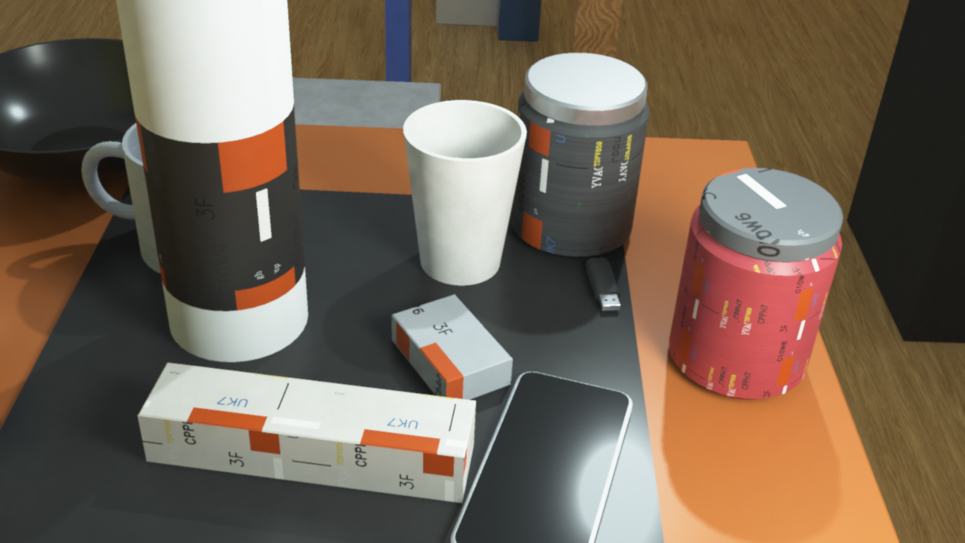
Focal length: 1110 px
Operator: Looking at this photo, what's the depth of the surface at column 820, row 195? Measure in centimeters. Answer in JSON.
Robot: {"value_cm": 64.8}
Operator: does the surface at column 107, row 5 exceed 400 centimetres in distance from the camera
Answer in JSON.
Robot: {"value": false}
Operator: From the camera, how far is the surface at column 92, row 119? Measure in centimeters. Answer in JSON.
Robot: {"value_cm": 90.6}
Operator: Would you say the jar seen at column 580, row 154 lies more than 40 centimetres from where the camera is? Answer in JSON.
Robot: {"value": true}
Operator: Checking: how far is the plug seen at column 603, row 283 from my camera right now? Measure in centimeters. Answer in JSON.
Robot: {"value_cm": 75.0}
Operator: am i right that the surface at column 797, row 144 is further from camera than the surface at column 627, row 182
Answer in JSON.
Robot: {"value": true}
